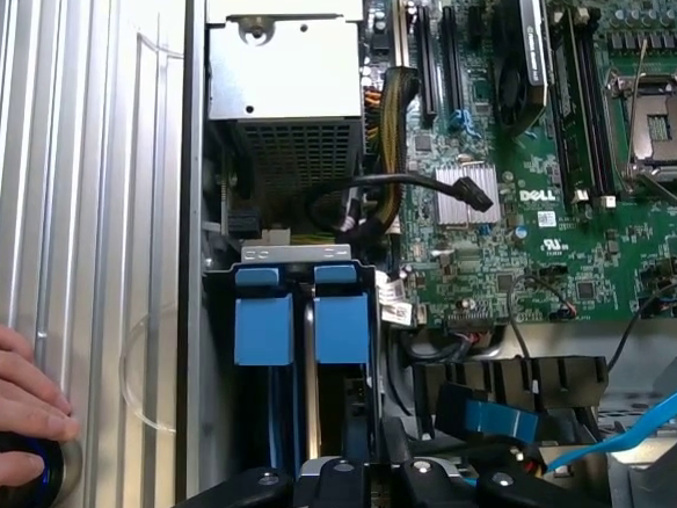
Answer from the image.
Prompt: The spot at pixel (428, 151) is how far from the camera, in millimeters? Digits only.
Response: 341

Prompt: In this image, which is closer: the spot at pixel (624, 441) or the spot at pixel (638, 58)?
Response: spot at pixel (624, 441)

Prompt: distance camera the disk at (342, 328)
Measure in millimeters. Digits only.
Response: 180

